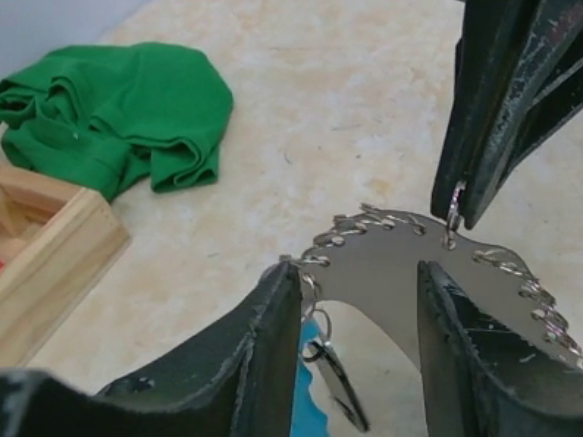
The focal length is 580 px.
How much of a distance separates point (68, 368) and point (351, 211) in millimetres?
207

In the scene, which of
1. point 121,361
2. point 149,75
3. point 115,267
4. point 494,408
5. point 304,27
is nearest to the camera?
point 494,408

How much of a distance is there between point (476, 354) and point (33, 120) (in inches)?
19.65

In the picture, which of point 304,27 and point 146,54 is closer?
point 146,54

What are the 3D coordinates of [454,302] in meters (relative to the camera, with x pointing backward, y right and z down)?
(-0.113, 0.033, 0.017)

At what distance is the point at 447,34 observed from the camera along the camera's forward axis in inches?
20.67

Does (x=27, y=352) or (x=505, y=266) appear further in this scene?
(x=27, y=352)

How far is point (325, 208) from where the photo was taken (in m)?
0.410

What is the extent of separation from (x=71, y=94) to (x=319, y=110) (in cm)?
21.2

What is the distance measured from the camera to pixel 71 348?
385 mm

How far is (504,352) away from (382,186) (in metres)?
0.327

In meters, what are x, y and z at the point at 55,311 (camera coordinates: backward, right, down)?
(-0.395, -0.153, 0.061)

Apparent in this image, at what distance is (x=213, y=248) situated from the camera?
0.412m

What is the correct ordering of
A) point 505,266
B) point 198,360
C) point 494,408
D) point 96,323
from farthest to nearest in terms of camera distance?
1. point 96,323
2. point 505,266
3. point 198,360
4. point 494,408

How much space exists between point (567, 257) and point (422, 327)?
23.8 centimetres

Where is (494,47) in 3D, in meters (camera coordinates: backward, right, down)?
(-0.145, 0.053, -0.045)

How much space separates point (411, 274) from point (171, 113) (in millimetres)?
372

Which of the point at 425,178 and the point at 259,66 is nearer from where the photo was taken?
the point at 425,178

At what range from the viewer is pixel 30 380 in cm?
3.8

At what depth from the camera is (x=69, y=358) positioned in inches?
14.94

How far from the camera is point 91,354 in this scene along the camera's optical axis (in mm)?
377

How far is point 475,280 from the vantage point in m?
0.167

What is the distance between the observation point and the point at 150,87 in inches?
20.61
